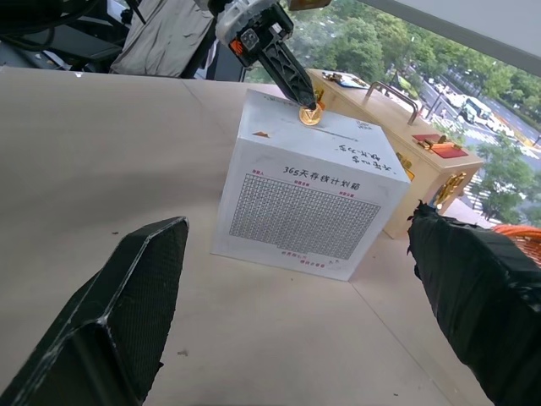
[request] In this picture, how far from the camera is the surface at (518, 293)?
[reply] around 6.0 centimetres
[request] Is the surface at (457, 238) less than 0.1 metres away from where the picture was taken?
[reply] yes
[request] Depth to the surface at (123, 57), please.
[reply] around 95.5 centimetres
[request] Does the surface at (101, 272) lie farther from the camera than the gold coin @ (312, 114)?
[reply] no
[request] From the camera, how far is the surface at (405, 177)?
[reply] around 31.9 centimetres
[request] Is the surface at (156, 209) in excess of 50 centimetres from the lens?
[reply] no
